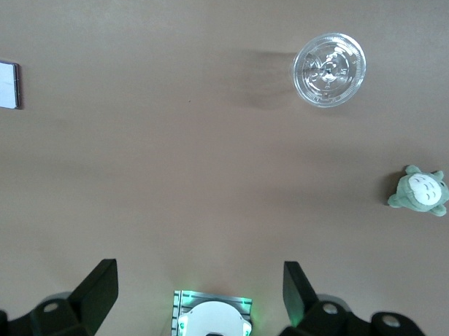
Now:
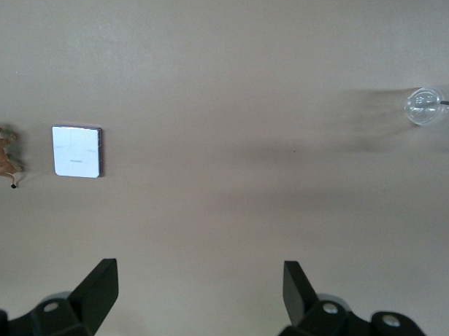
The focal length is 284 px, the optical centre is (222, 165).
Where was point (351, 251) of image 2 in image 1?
[241, 198]
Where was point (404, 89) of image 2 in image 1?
[286, 53]
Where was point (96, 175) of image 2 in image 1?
[13, 106]
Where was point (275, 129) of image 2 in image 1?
[172, 79]
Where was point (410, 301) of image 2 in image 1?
[294, 249]
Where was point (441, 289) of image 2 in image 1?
[320, 241]
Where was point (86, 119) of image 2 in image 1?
[4, 54]
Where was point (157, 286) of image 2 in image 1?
[72, 213]
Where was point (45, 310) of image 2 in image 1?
on the gripper
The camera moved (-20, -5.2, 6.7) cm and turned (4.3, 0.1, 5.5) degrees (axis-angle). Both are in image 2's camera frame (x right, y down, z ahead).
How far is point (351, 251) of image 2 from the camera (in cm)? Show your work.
In image 1: (241, 198)
Lens distortion: small
Corrected for the turn = (241, 198) rotated by (-4.3, -0.1, -5.5) degrees = (245, 218)
Parallax in x = 245 - 351 = -106 px
Pixels from centre = 245 - 222 = 23 px
Depth = (focal length * move right - pixels from centre * move ahead) / parallax = (284 * (-20) - 23 * 6.7) / (-106) = (-5680 - 154.1) / (-106) = -5834.1 / (-106) = 55.0 cm
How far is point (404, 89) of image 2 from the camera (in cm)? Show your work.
In image 1: (286, 53)
Lens distortion: small
Corrected for the turn = (286, 53) rotated by (-4.3, -0.1, -5.5) degrees = (274, 72)
Parallax in x = 274 - 404 = -130 px
Pixels from centre = 274 - 222 = 52 px
Depth = (focal length * move right - pixels from centre * move ahead) / parallax = (284 * (-20) - 52 * 6.7) / (-130) = (-5680 - 348.4) / (-130) = -6028.4 / (-130) = 46.4 cm
